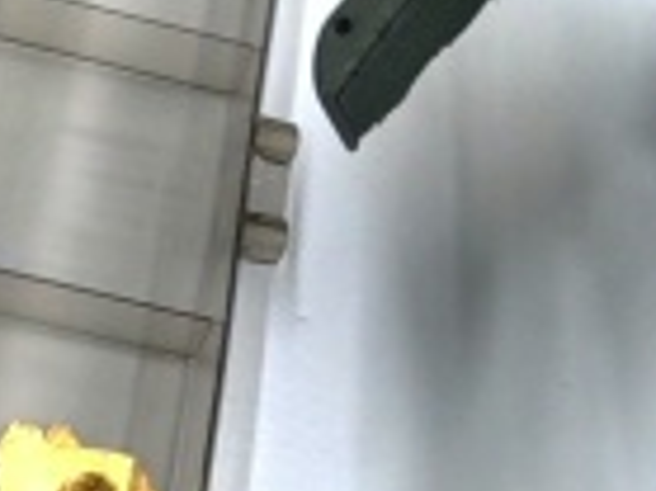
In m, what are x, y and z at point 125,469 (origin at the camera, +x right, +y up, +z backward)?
(-0.040, -0.044, -0.194)

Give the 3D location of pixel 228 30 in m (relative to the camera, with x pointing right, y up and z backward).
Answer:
(-0.026, 0.054, -0.262)

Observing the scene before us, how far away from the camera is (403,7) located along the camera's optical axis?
0.163m

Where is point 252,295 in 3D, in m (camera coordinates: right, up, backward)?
(-0.017, -0.011, -0.226)

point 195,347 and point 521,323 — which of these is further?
point 521,323

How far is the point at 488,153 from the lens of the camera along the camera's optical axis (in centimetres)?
26.6

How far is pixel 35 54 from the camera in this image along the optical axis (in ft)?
0.791

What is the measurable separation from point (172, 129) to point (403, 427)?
0.087 m

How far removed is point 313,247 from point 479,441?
0.182ft

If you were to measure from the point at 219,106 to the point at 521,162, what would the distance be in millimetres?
77

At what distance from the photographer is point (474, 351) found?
0.235 meters

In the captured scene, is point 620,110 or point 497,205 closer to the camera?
point 497,205

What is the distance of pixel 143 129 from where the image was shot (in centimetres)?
23.9

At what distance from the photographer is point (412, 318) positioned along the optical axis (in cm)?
23.5

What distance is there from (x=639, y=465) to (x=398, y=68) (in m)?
0.112

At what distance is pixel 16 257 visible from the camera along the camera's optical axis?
0.698 ft

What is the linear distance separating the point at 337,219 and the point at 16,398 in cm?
8.6

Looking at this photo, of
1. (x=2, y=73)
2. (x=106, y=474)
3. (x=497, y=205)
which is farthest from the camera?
(x=497, y=205)

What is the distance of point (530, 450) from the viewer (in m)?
0.227

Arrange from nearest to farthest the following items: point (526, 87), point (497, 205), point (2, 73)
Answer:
point (2, 73) → point (497, 205) → point (526, 87)

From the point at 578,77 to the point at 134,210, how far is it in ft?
0.420

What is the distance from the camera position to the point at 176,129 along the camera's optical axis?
0.795 ft

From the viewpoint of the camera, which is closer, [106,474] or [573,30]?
[106,474]
